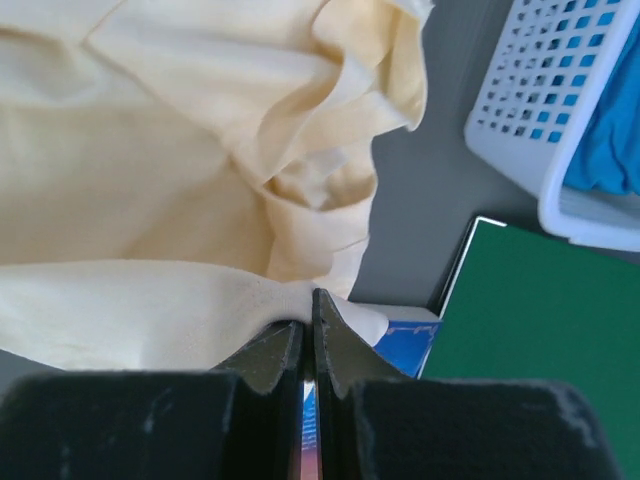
Q1. Let me know how far beyond point (x=177, y=95) point (x=348, y=43) sits along the viewing direction. Measure in cm.
A1. 3.1

Q2. Kindly provide the distance between point (x=232, y=134) and point (x=177, y=95). Measure in cm.
A2. 3.5

Q3. What's the camera's distance to point (x=106, y=254), in cm?
A3. 21.5

Q4. What's the depth to point (x=232, y=134), in cm?
A4. 21.6

Q5. Range to point (x=430, y=117), in cm?
A5. 29.2

Q6. How far is it from point (x=430, y=117) over to point (x=532, y=229), in cm?
A6. 20.1

Q7. Determine whether point (x=517, y=240) is positioned at a distance of less than 20 cm from the camera. Yes or no?
A7. No

